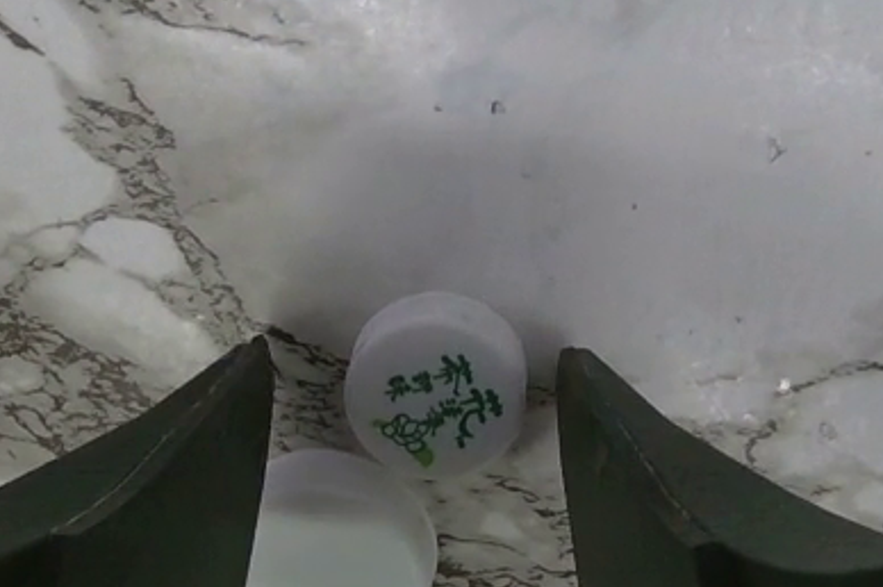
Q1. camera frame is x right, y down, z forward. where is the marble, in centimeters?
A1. (4.0, -3.3, 13.6)

